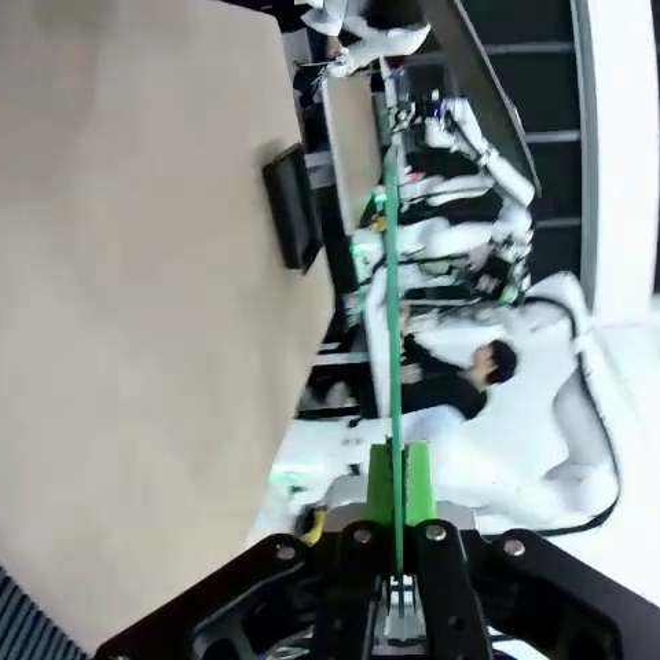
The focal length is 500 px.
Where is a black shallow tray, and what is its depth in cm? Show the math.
Location: (286, 178)
Opposite edges: (281, 154), (307, 271)
Size in pixels = sqrt((307 - 281)**2 + (271 - 154)**2) = 120 px
True size ~ 18.7 cm
Depth = focal length * true size / size in pixels = 500 * 18.7 / 120 = 77.9 cm
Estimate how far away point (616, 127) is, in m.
3.937
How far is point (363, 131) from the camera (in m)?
2.265
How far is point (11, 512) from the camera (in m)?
0.207
